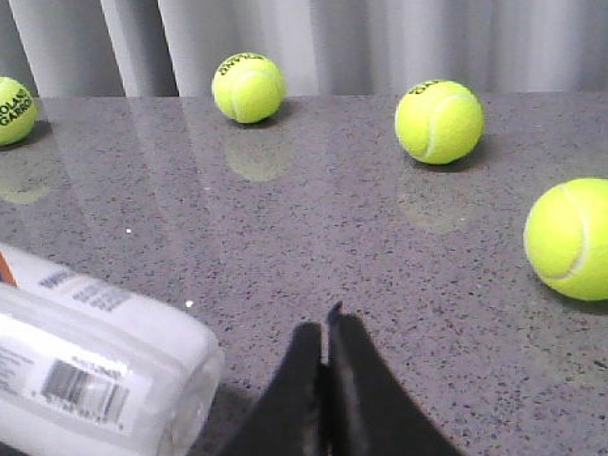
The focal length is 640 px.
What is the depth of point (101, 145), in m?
0.612
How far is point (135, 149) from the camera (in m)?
0.593
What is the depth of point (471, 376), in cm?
31.1
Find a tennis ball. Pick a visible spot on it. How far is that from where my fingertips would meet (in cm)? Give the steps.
Where the fingertips would meet: pixel (330, 366), depth ≈ 11.7 cm
Tennis ball: pixel (590, 235), depth ≈ 32.0 cm
Ahead = object depth - fingertip depth = 32.0 - 11.7 = 20.3 cm
Right of the fingertips ≈ 13.0 cm
Down from the fingertips ≈ -1.0 cm
Total distance = sqrt(ahead^2 + right^2 + down^2) = sqrt(20.3^2 + 13.0^2 + (-1.0)^2) = 24.1 cm
